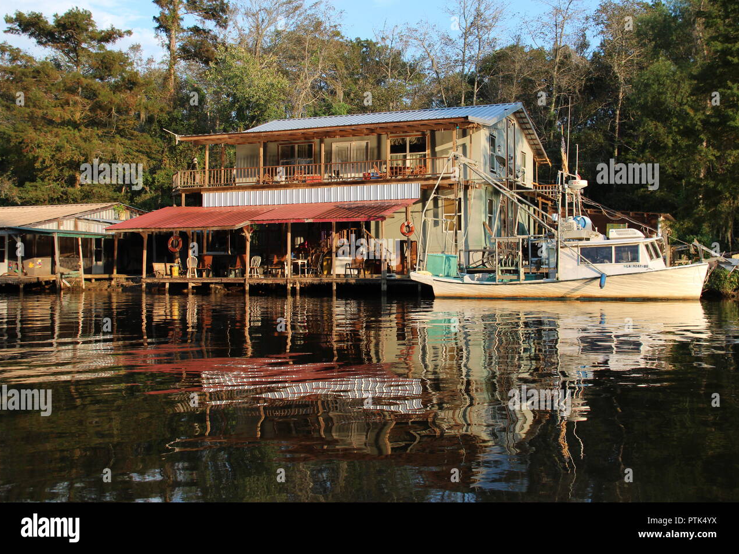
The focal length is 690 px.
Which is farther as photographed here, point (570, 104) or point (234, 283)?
point (570, 104)

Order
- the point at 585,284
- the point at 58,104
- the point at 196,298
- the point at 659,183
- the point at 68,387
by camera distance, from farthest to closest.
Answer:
the point at 58,104, the point at 659,183, the point at 196,298, the point at 585,284, the point at 68,387

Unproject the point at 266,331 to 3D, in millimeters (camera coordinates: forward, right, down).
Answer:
(14974, -2254, 1184)

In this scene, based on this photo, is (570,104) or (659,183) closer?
(659,183)

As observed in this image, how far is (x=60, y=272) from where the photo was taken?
33.4 metres

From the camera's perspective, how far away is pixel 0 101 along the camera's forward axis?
47.4 metres

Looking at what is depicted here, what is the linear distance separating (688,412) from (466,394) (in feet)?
7.98

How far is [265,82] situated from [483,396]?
35.9 metres

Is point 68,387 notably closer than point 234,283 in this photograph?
Yes

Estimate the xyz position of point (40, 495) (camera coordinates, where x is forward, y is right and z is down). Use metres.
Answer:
(5.08, -2.44, 1.62)

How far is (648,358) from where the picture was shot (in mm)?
10935

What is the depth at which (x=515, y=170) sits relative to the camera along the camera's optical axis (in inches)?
1367

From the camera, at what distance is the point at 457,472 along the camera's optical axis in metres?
5.48

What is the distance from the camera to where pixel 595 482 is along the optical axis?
529cm

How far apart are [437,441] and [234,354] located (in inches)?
235

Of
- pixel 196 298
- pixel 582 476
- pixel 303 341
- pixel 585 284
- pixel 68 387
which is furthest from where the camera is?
pixel 196 298

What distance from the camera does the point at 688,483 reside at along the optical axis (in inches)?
208

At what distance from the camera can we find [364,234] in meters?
30.1

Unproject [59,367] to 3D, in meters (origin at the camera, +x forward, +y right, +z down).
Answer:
(10.31, -4.66, 1.36)

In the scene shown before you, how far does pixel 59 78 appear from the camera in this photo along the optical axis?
144ft

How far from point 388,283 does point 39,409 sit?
2035 cm

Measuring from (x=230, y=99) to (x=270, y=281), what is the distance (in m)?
17.6

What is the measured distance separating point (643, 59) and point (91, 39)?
35668mm
